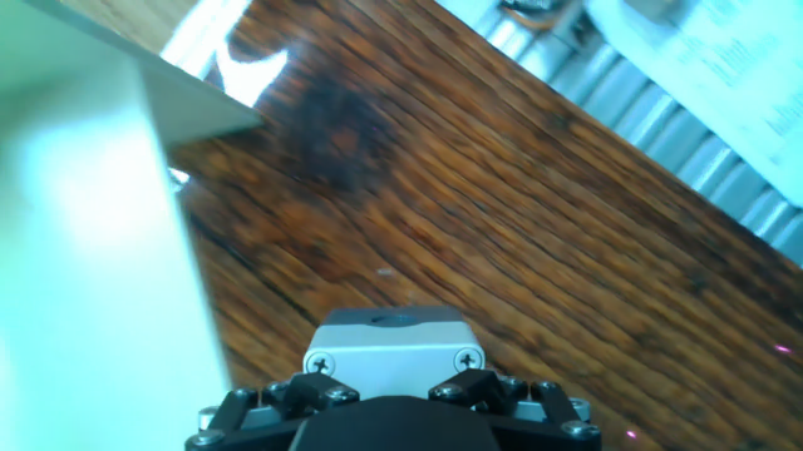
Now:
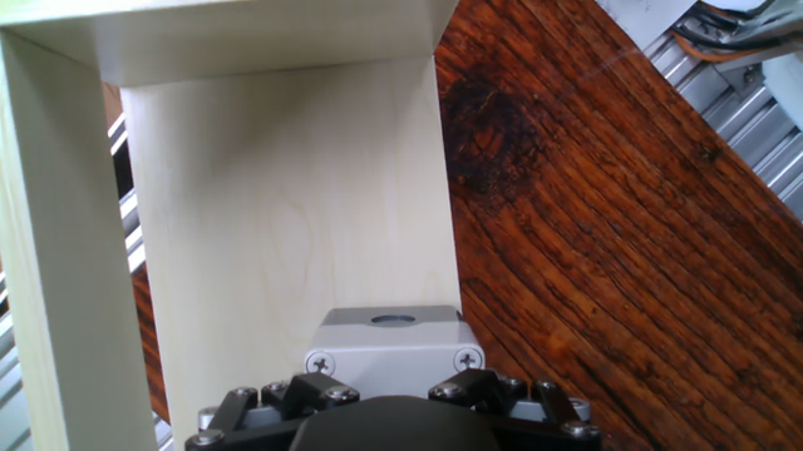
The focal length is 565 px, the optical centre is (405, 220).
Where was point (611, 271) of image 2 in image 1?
[484, 249]
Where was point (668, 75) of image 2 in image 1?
[506, 50]
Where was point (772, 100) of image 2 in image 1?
[619, 56]
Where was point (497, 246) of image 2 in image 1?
[367, 239]
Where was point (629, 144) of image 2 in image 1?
[480, 123]
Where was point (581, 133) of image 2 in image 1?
[432, 119]
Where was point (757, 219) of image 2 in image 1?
[626, 177]
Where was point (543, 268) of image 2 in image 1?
[417, 255]
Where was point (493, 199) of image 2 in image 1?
[359, 194]
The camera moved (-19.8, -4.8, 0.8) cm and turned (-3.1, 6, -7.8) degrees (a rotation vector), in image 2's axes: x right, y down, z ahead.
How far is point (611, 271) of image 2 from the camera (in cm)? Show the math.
Match in image 1: (484, 249)
Lens distortion: small
Without the rotation = (484, 249) rotated by (3.1, -6, 7.8) degrees = (422, 225)
Disparity in x = 422 - 611 = -189 px
Pixels from centre = 422 - 405 = 17 px
Depth = (focal length * move right - pixels from centre * move ahead) / disparity = (565 * (-19.8) - 17 * 0.8) / (-189) = (-11187 - 13.6) / (-189) = -11200.6 / (-189) = 59.3 cm
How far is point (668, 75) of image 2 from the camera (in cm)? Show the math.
Match in image 1: (506, 50)
Lens distortion: small
Without the rotation = (506, 50) rotated by (3.1, -6, 7.8) degrees = (471, 30)
Disparity in x = 471 - 668 = -197 px
Pixels from centre = 471 - 405 = 66 px
Depth = (focal length * move right - pixels from centre * move ahead) / disparity = (565 * (-19.8) - 66 * 0.8) / (-197) = (-11187 - 52.8) / (-197) = -11239.8 / (-197) = 57.1 cm
